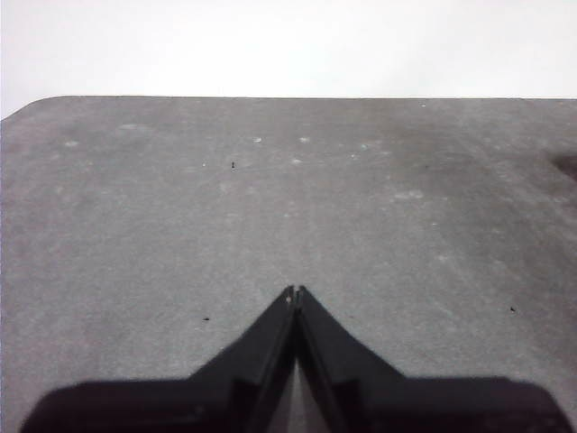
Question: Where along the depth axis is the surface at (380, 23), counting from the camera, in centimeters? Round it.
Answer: 64 cm

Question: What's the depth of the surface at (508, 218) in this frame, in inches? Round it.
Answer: 16 in

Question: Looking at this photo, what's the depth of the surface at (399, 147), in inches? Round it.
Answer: 21 in

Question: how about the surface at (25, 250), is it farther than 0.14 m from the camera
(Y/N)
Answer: Y

